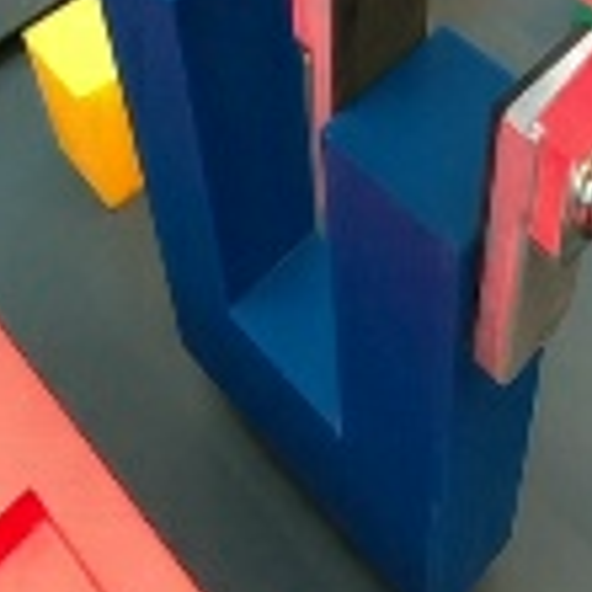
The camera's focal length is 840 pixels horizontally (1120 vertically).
Guess how far point (x=344, y=88) is from the lens. Round it. Answer: ~6 inches
From this vantage point, how far off is point (x=258, y=66)? Round it. Answer: ~8 inches
At what distance from the camera does point (x=184, y=237) appear? Round it. Answer: ~9 inches
